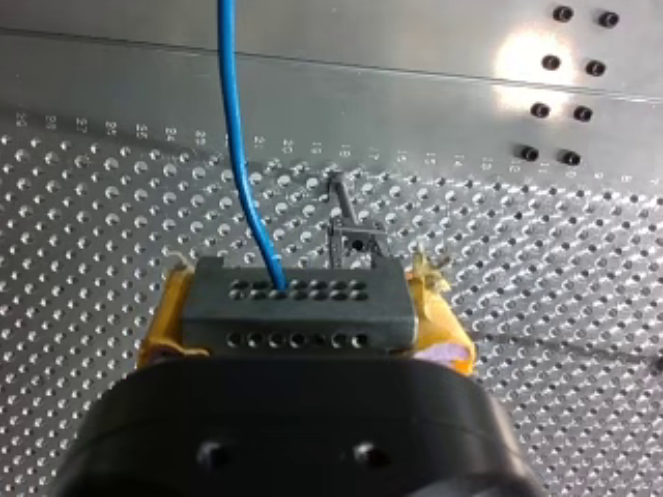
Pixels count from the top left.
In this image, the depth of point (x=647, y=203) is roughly 18 inches.
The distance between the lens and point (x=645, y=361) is 20 inches.
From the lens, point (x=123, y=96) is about 16 inches away.
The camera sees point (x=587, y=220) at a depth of 18 inches.
